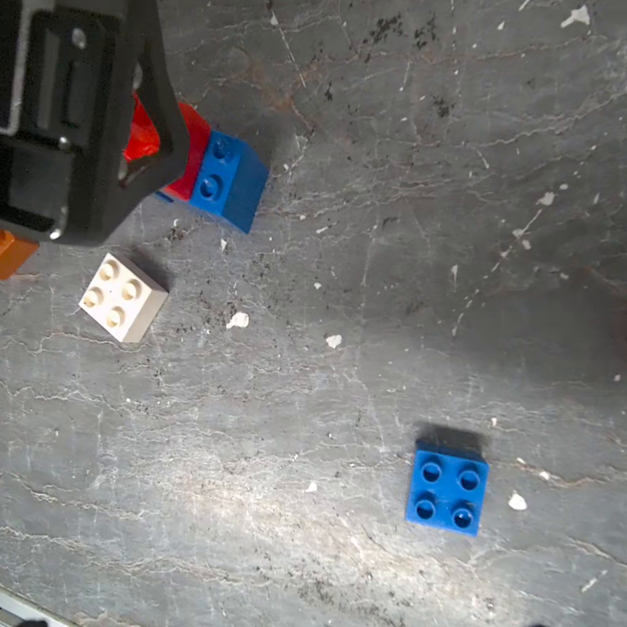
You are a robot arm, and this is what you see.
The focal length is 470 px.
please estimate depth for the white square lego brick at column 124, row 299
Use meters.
about 0.243 meters
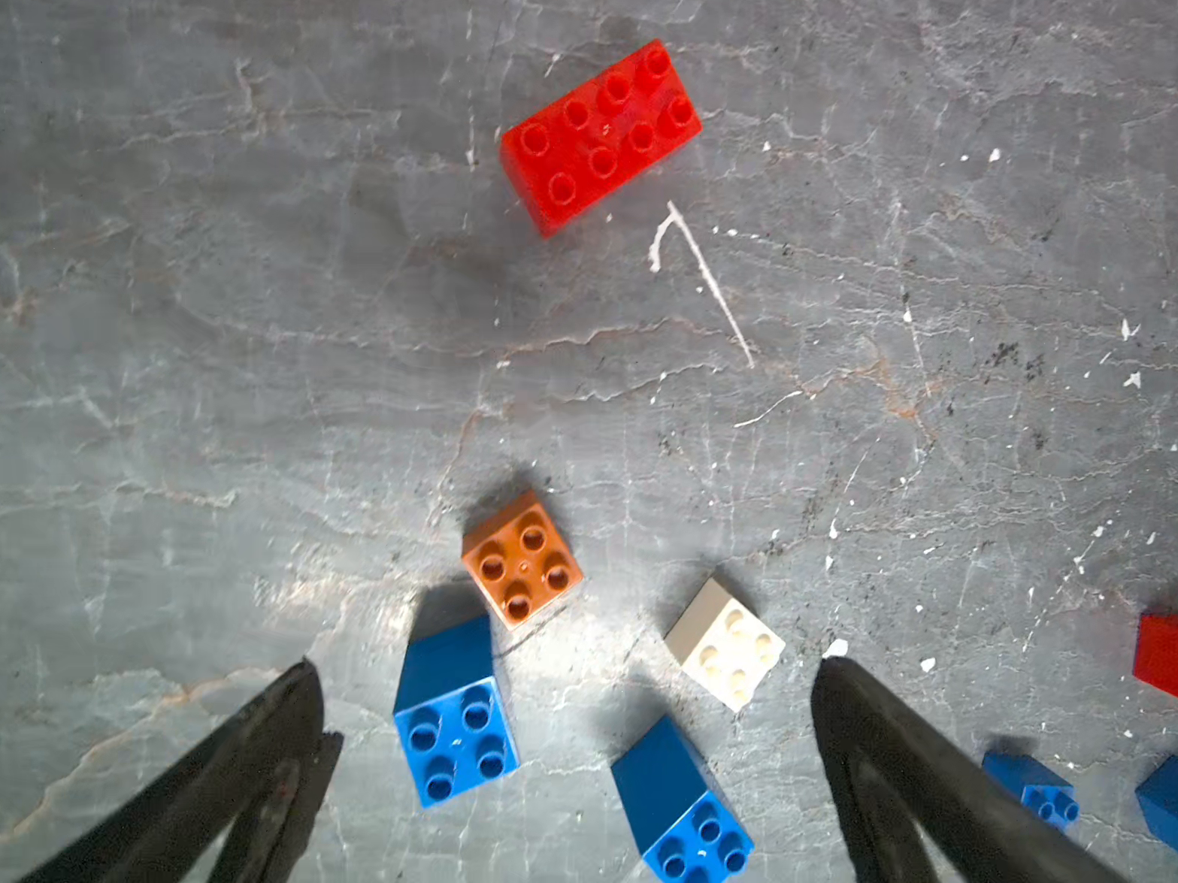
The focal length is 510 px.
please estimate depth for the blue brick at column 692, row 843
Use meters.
about 0.174 meters
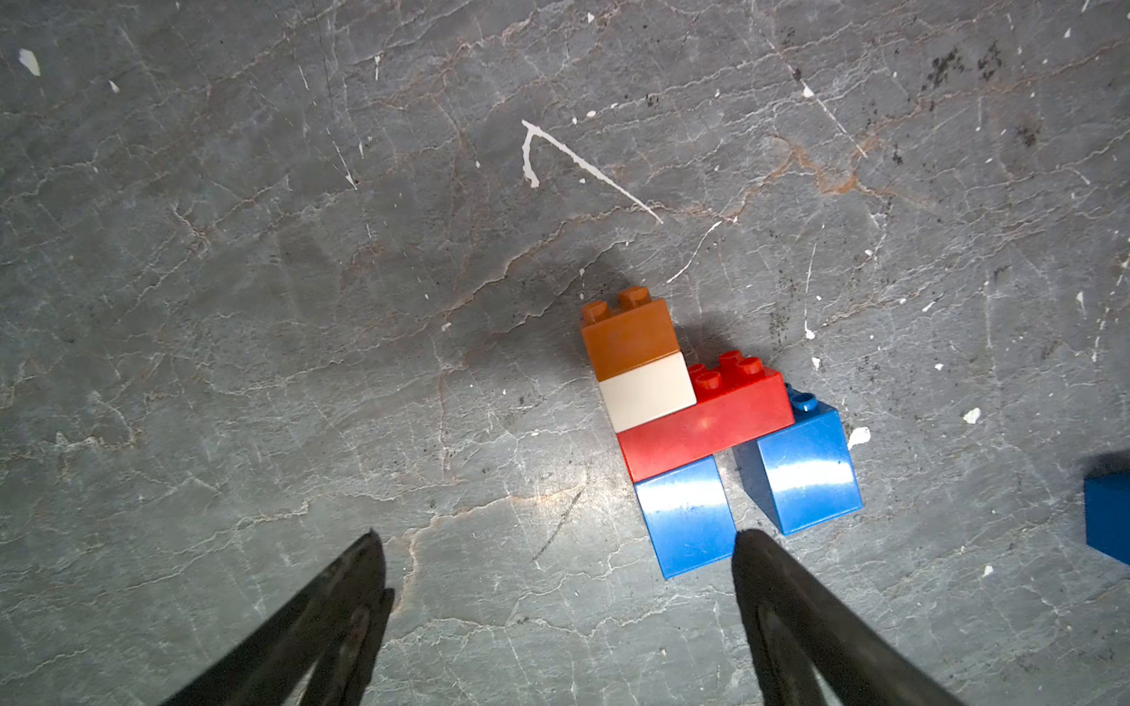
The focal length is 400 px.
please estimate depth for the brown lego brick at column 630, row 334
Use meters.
about 0.139 meters
